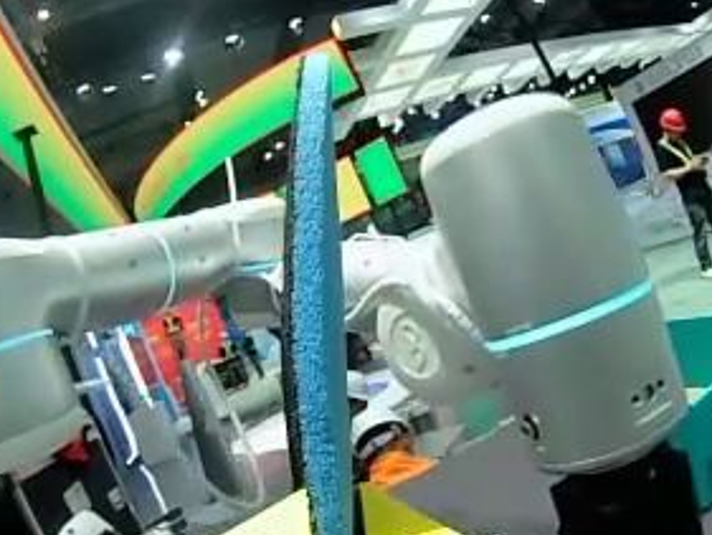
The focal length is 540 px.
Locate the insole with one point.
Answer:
(320, 295)

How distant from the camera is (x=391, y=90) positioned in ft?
28.160

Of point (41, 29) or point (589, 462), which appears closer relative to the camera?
point (589, 462)

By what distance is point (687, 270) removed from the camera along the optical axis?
4786 mm

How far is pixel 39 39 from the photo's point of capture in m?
5.473

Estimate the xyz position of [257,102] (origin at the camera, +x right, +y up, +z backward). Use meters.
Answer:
(-1.421, 2.415, -7.505)

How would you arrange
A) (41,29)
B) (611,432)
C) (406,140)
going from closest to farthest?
1. (611,432)
2. (41,29)
3. (406,140)

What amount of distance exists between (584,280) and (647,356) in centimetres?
5.0

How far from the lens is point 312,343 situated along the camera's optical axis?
9.6 cm

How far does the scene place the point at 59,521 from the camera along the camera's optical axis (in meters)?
1.791

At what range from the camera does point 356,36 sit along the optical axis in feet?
25.242

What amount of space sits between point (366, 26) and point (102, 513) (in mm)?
7307

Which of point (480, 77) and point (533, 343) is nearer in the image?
point (533, 343)

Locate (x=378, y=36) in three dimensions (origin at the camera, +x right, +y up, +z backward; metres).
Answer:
(0.385, 3.668, -8.002)

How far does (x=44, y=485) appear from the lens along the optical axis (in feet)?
5.858

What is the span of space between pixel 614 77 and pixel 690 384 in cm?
925.5

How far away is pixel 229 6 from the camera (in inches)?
255.72

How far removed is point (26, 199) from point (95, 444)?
582.8cm
